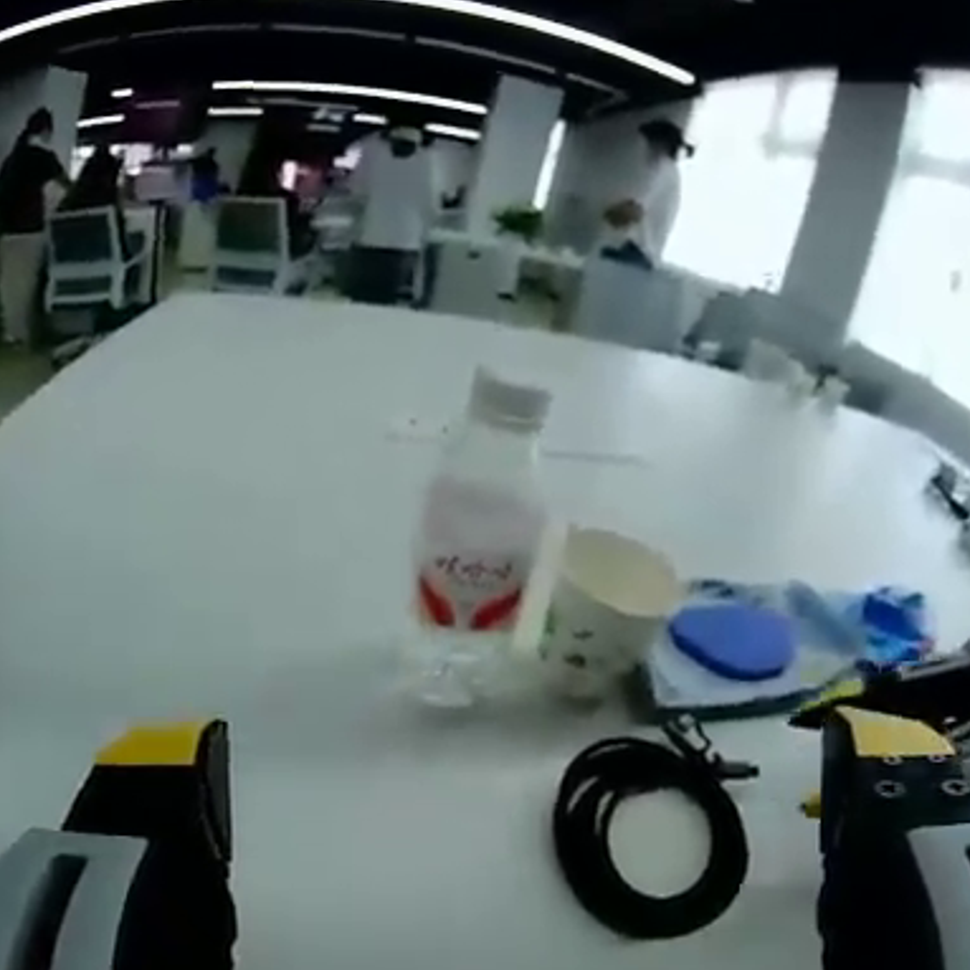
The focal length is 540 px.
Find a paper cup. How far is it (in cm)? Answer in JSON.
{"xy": [616, 591], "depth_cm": 26.5}
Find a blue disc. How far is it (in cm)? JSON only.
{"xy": [735, 642], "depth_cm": 35.2}
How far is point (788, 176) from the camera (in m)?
2.71
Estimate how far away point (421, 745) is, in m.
0.25
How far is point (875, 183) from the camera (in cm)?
206.8
